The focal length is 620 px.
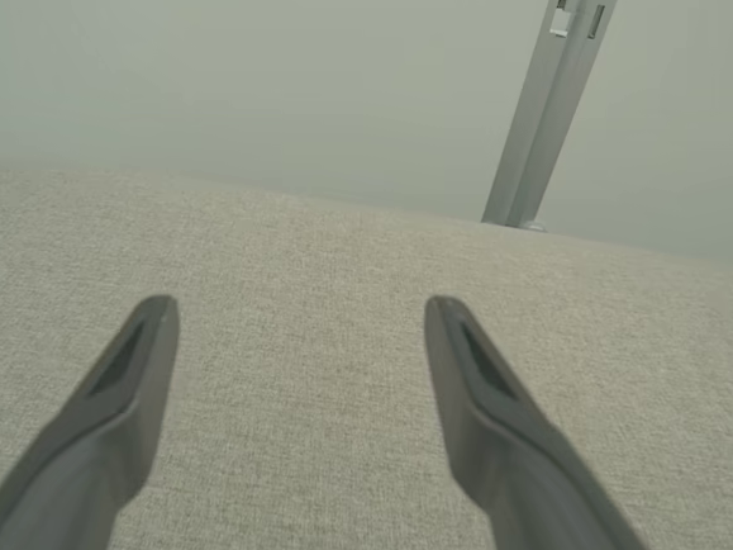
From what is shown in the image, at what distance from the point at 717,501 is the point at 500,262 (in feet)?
0.62

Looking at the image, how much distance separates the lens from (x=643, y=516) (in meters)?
0.25

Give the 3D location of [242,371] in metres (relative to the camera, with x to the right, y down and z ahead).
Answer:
(-0.055, 0.043, 0.274)

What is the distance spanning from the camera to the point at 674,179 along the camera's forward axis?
2.603 feet

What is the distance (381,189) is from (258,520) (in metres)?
0.60

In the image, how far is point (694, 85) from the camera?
73.8 cm

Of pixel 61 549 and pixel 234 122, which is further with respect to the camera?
pixel 234 122

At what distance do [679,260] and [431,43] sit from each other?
1.182 feet

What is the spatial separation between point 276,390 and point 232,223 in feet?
0.53

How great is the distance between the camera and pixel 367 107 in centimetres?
73.3

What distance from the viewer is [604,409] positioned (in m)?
0.30

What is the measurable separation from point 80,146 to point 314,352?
0.60m

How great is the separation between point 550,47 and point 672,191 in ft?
0.81

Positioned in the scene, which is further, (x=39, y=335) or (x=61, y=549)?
(x=39, y=335)

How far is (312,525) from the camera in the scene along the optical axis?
0.711 feet

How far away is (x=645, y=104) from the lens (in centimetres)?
74.8

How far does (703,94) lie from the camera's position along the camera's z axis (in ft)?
2.44

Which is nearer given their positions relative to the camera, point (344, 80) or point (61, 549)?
point (61, 549)

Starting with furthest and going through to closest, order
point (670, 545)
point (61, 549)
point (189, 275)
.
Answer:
point (189, 275) → point (670, 545) → point (61, 549)

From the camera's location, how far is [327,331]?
31.0 centimetres

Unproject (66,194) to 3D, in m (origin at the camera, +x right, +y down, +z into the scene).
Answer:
(-0.203, -0.056, 0.401)

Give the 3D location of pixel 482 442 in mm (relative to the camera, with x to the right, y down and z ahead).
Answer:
(15, 21, 81)

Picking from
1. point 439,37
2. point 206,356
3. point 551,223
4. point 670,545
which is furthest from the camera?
point 551,223
